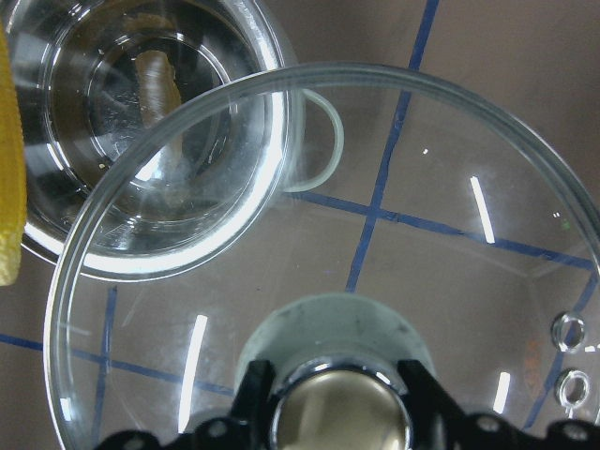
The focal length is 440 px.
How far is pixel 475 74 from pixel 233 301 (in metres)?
0.32

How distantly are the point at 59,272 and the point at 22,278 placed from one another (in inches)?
13.51

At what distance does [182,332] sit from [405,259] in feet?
0.80

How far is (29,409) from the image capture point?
0.51 m

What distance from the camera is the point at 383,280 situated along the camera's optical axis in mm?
447

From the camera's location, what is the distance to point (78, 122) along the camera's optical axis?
1.250 feet

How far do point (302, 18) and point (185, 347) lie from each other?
34.2cm

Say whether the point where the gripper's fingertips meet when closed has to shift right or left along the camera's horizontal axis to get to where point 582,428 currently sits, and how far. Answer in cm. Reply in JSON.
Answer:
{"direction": "right", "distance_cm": 5.5}

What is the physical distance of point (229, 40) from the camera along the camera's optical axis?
1.160ft

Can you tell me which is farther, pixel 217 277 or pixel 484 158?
pixel 217 277

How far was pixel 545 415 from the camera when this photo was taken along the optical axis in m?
0.48

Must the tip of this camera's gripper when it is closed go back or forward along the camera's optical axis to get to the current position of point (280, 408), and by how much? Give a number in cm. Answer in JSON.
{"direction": "back", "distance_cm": 3.1}

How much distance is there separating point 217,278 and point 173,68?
208 mm

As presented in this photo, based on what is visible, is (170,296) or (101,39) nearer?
(101,39)

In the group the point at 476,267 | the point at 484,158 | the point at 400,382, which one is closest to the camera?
the point at 400,382

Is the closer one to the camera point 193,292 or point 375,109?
point 375,109

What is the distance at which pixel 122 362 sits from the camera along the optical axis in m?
0.41

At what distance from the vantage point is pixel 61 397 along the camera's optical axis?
0.617 feet

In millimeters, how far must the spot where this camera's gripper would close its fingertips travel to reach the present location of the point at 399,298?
305

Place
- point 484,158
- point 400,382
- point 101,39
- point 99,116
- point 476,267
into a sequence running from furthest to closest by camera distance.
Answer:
point 476,267 → point 484,158 → point 99,116 → point 101,39 → point 400,382

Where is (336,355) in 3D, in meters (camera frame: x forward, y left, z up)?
(0.134, -0.010, -0.040)

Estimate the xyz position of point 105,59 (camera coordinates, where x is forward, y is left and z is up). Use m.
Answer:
(0.371, 0.168, 0.141)

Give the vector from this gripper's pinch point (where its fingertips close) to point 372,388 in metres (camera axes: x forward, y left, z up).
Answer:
(-0.033, -0.009, 0.010)

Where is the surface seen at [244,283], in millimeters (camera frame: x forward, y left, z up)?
(456, 60, -61)

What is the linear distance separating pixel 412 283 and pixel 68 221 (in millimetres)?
320

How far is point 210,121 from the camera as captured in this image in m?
0.35

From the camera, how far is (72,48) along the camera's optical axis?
1.168 feet
